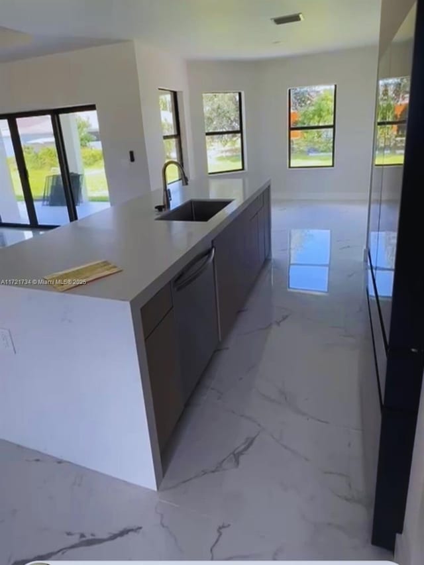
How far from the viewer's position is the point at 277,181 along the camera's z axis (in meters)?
7.70

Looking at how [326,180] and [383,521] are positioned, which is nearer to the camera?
[383,521]

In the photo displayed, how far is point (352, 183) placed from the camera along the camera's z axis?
726cm

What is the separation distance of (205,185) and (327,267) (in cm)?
149

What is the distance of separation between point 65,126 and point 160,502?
5.83 meters

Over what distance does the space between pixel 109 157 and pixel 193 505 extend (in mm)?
5037

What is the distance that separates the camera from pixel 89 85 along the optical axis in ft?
17.5

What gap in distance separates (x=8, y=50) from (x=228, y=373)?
512 cm

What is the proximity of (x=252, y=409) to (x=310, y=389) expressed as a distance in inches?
14.7

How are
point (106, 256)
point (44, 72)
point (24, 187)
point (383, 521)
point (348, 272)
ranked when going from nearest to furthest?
point (383, 521)
point (106, 256)
point (348, 272)
point (44, 72)
point (24, 187)

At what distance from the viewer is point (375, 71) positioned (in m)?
6.46

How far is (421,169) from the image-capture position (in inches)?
38.0

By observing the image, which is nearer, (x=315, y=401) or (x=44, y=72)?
(x=315, y=401)

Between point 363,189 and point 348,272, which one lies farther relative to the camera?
point 363,189

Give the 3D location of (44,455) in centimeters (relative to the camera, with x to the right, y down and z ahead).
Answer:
(-80, 82, 186)

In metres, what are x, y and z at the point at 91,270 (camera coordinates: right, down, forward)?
(-0.50, -0.05, 1.62)

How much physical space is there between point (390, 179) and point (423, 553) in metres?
1.21

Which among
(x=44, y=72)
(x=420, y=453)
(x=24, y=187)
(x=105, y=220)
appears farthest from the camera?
(x=24, y=187)

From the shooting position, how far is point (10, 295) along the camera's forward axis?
1.54m

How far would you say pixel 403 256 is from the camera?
1.03 m

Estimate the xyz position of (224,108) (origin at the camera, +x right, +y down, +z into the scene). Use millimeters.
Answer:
(224, -3183, 7141)

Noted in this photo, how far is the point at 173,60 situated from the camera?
6055mm

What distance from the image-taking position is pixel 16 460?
184 cm
